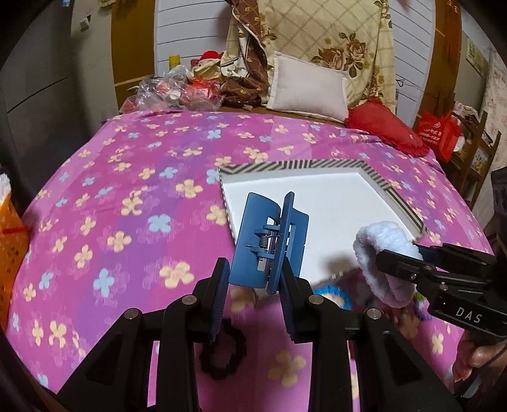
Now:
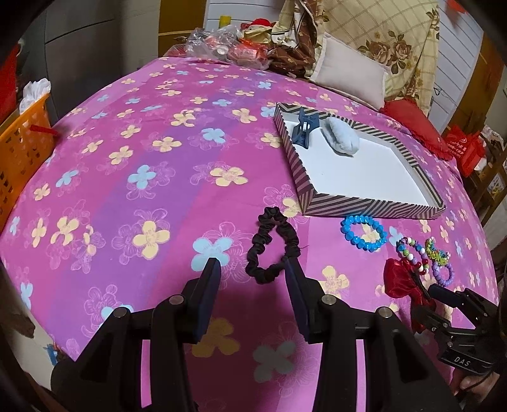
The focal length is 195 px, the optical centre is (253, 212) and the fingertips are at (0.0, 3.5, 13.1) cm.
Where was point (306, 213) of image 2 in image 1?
[254, 306]
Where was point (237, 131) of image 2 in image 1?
[182, 212]
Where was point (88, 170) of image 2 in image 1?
[61, 274]
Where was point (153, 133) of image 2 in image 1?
[106, 228]
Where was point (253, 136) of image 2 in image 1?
[198, 215]
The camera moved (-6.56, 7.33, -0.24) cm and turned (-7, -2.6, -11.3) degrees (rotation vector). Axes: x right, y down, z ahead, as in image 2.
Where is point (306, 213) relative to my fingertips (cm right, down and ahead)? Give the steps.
Same point in image 1: (254, 306)
Lens distortion: too large to triangulate
Depth by eye ≈ 20.8 cm
Right of the camera = (x - centre x) × depth / focal length = (306 - 253) × 20.8 / 195 = 5.7 cm
Down from the camera = (y - centre y) × depth / focal length = (213 - 212) × 20.8 / 195 = 0.1 cm
From the fingertips = (right, down, depth) - fingertips = (5.7, 0.1, 20.8) - (0.0, 3.5, 13.1) = (5.7, -3.4, 7.7) cm
Between the fingers? no
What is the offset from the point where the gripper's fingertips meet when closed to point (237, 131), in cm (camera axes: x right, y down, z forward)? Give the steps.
Same point in image 1: (182, 212)
Lens distortion: too large to triangulate
Depth by eye ≈ 29.0 cm
Right of the camera ≈ -2.7 cm
Down from the camera ≈ -12.8 cm
From the fingertips = (right, down, depth) - fingertips = (-2.7, -12.8, 29.0) - (0.0, 3.5, 13.1) = (-2.7, -16.3, 15.9) cm
Between the fingers? no
